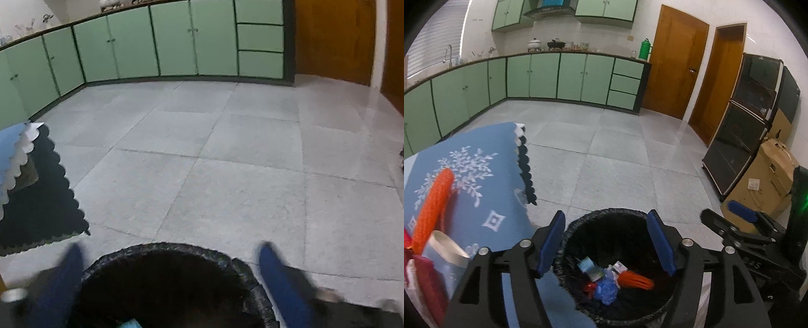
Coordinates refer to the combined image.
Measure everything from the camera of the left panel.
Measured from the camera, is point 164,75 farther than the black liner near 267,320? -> Yes
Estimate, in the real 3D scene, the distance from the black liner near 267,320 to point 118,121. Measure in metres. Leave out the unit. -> 1.490
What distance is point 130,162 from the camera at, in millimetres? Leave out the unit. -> 1137
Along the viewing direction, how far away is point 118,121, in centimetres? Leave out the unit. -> 153.5
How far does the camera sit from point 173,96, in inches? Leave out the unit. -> 71.0
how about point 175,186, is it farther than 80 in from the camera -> No
